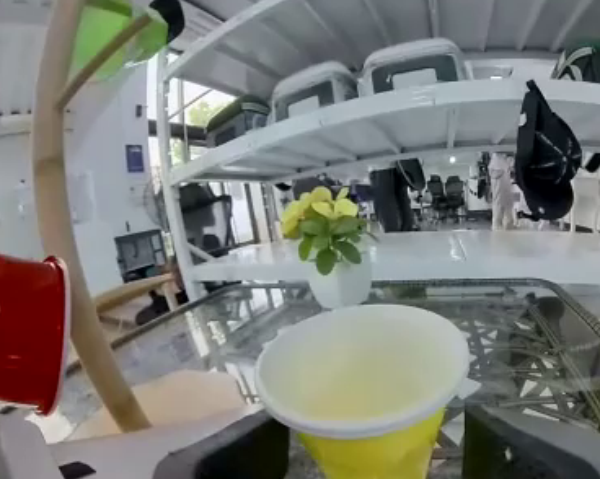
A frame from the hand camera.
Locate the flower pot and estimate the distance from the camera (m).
(335, 264), 0.278m

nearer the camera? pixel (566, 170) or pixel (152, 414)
Pixel (152, 414)

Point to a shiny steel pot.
I don't see the shiny steel pot anywhere in the frame.

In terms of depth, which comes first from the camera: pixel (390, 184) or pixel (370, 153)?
Pixel (370, 153)

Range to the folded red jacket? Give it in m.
I can't tell, because I don't see any folded red jacket.

